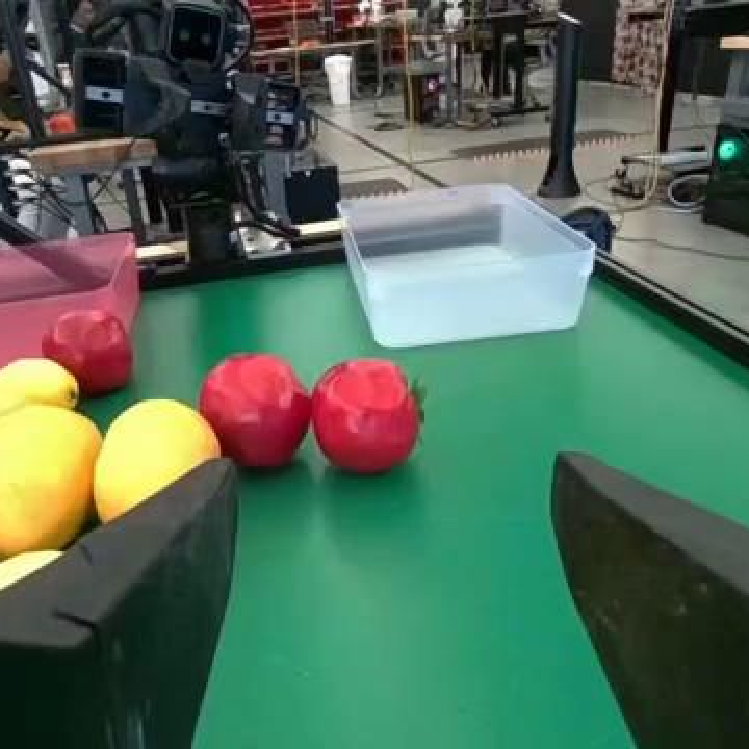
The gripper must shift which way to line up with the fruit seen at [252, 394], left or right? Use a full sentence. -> Horizontally, the fruit seen at [252, 394] is offset from the gripper to the left.
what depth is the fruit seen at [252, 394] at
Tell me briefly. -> The fruit seen at [252, 394] sits 41 centimeters from the camera.
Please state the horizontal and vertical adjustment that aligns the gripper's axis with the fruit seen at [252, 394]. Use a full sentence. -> It's 5 centimeters left and 10 centimeters down in the gripper's frame.
